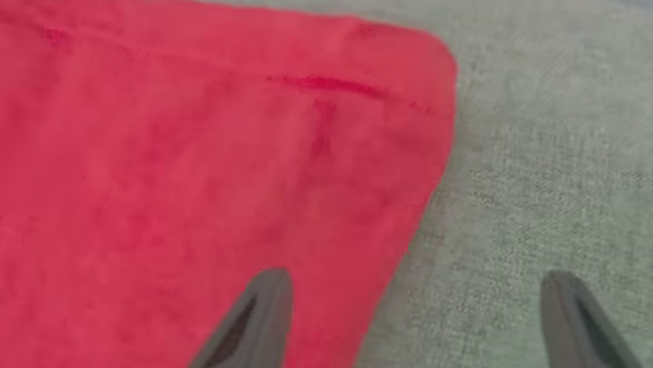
Does the surface at (623, 191) fall at a range of less than 11 cm from the camera? (Y/N) N.
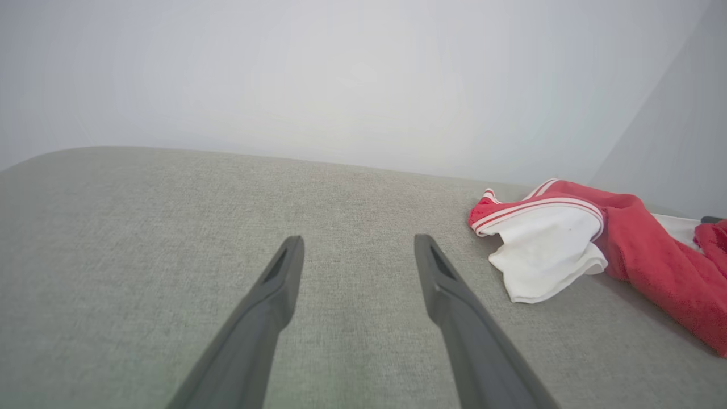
Does the jersey at (652, 267) fall at a range of less than 50 cm from the camera? (Y/N) Y.
